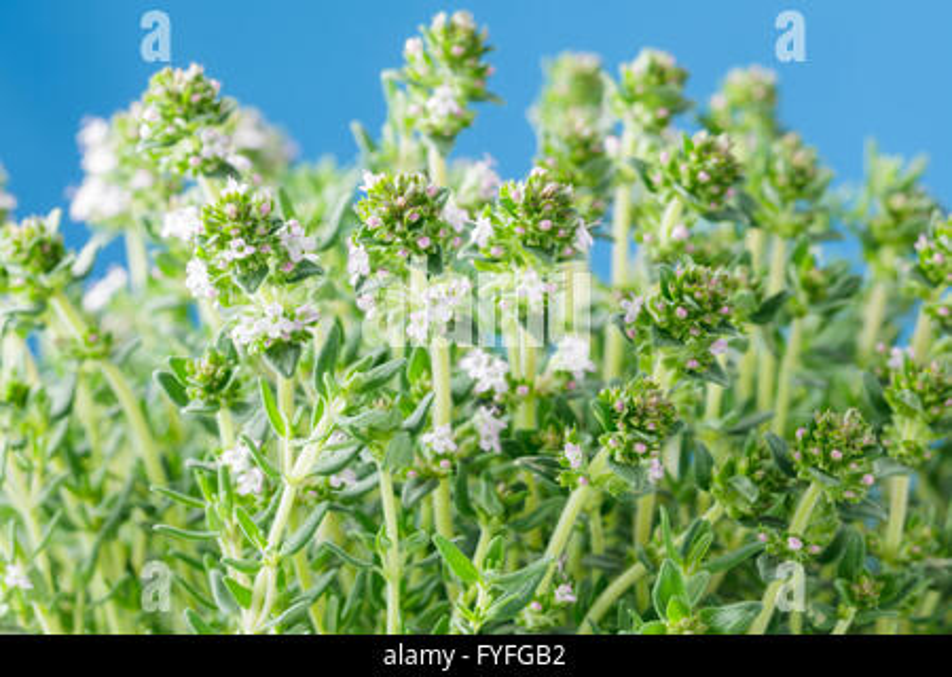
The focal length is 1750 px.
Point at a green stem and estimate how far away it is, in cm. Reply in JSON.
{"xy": [618, 280], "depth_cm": 27.5}
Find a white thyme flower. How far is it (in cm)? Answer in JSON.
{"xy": [271, 324], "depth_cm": 21.8}
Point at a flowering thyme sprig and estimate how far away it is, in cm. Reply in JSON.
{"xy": [445, 77], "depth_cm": 25.6}
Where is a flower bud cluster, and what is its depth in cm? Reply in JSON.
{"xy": [576, 130], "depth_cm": 27.1}
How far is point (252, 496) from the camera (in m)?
0.235
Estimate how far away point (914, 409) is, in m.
0.243
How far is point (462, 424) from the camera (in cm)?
23.7
